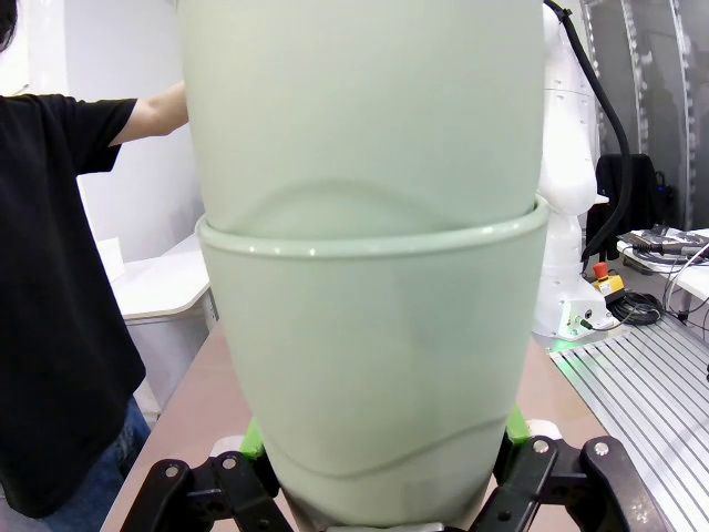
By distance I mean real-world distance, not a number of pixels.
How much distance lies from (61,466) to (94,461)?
0.062 meters

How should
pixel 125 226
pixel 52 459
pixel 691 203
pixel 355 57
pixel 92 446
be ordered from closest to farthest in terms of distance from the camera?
1. pixel 355 57
2. pixel 52 459
3. pixel 92 446
4. pixel 125 226
5. pixel 691 203

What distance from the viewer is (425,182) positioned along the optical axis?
0.199 ft

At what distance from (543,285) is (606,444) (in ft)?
2.700

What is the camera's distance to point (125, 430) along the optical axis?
550mm

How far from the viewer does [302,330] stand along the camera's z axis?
7.0 centimetres

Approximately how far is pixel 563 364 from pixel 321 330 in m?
0.825

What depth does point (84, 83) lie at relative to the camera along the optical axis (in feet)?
4.742

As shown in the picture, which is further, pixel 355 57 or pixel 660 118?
pixel 660 118

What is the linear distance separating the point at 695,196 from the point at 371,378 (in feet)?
11.986

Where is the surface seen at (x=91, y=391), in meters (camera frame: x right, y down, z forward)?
(-0.391, 0.175, 0.487)

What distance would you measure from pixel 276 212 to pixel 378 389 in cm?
3.7

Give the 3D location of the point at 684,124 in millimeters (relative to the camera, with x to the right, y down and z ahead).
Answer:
(2677, -1213, 2325)

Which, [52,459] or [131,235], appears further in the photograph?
[131,235]

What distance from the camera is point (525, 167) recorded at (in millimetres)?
67

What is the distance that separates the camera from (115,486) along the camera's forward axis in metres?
0.498

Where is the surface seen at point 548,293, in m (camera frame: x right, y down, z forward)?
(0.429, 0.044, 0.825)

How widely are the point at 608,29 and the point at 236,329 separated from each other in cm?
440.6

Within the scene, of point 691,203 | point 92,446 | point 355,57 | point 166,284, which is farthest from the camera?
point 691,203

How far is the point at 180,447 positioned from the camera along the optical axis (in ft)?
1.564

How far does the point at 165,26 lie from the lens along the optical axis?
2.387 m

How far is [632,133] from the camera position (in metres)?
3.004
